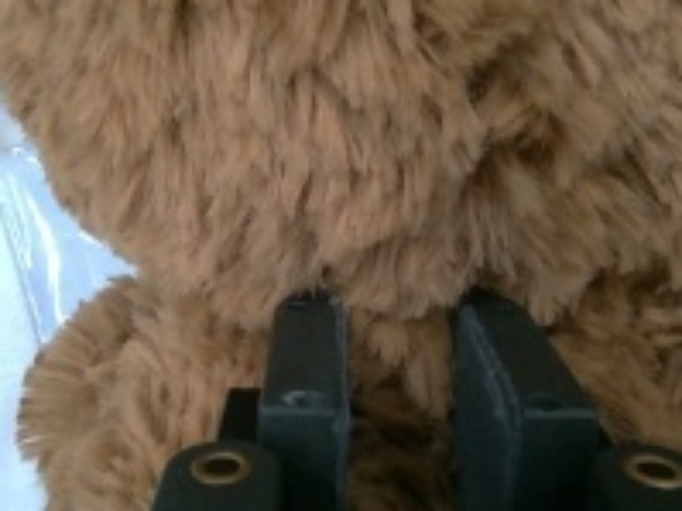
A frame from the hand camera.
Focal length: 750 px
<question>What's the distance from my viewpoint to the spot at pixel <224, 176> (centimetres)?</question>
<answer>9.5 centimetres</answer>
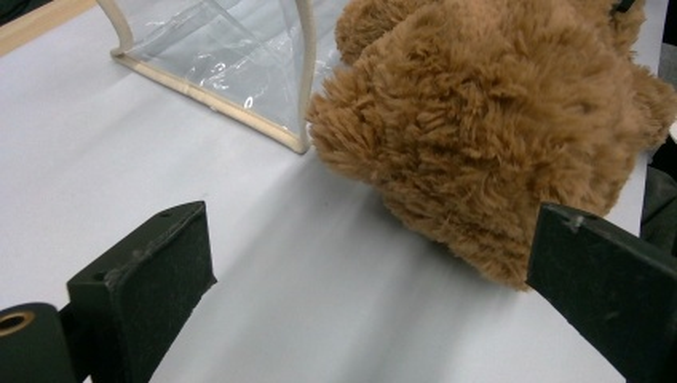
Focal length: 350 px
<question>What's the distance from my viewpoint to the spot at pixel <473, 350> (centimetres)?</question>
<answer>18.0 centimetres</answer>
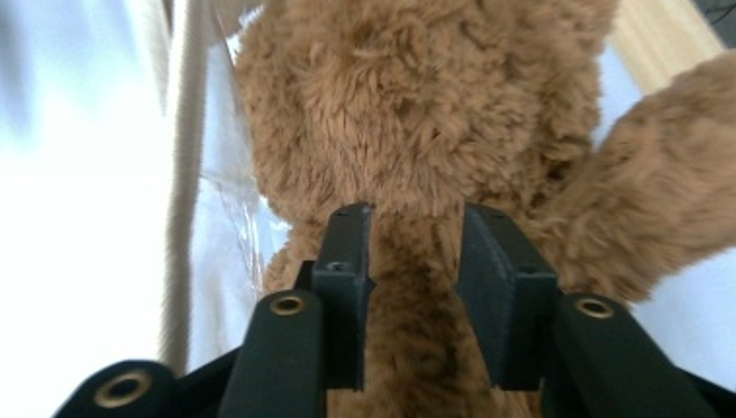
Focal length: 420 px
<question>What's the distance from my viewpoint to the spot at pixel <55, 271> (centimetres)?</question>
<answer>28.3 centimetres</answer>
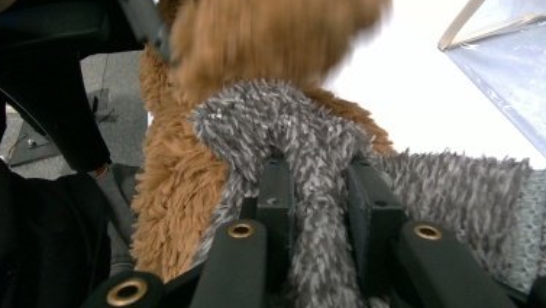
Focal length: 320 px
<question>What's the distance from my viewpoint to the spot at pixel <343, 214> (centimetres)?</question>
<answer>8.7 centimetres</answer>
